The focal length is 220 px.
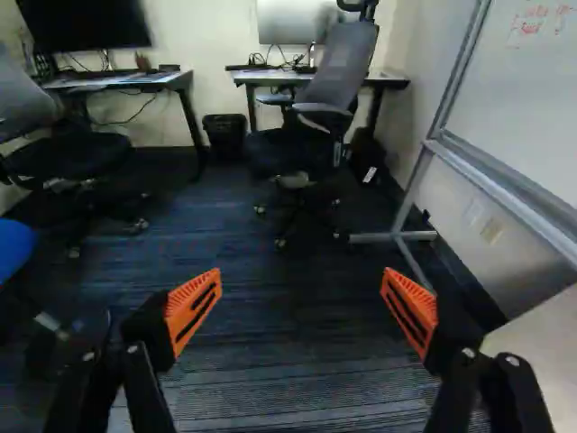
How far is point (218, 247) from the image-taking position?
4.327 ft

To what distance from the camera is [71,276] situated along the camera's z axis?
1.137m

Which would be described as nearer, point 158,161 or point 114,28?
point 114,28

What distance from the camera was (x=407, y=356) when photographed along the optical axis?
880mm

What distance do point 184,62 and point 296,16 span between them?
963 mm

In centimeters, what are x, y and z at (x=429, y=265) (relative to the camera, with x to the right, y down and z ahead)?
(75.8, 22.8, 120.7)

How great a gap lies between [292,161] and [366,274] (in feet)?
2.359

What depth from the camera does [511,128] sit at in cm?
58.6

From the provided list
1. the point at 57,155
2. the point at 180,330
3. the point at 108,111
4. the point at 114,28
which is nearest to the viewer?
the point at 180,330

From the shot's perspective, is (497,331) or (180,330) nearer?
(180,330)

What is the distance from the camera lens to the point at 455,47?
111.0 centimetres

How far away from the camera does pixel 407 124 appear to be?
159.6 centimetres

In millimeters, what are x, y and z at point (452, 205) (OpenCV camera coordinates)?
(874, -112, 1188)

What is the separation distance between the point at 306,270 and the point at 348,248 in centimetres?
30.9

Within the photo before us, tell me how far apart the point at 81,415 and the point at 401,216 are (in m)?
1.299

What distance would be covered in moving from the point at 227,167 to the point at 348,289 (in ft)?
5.270

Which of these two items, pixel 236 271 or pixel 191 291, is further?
pixel 236 271

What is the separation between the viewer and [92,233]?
138.8 cm

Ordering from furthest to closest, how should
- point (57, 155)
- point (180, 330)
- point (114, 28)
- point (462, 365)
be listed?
point (114, 28) → point (57, 155) → point (180, 330) → point (462, 365)

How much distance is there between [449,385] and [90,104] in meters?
2.909

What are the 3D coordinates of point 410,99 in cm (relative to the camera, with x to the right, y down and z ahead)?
(83.3, -90.9, 153.9)

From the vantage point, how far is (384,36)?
5.750 feet

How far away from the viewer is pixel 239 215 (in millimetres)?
1554
